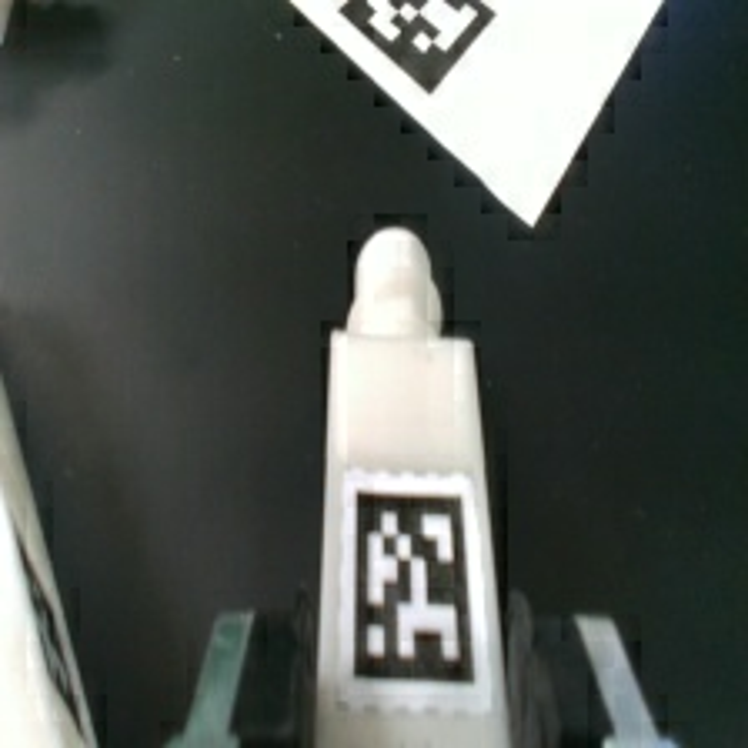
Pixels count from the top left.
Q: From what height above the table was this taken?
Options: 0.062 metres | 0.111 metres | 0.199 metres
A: 0.111 metres
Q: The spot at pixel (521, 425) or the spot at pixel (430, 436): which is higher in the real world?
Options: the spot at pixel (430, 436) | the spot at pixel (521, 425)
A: the spot at pixel (430, 436)
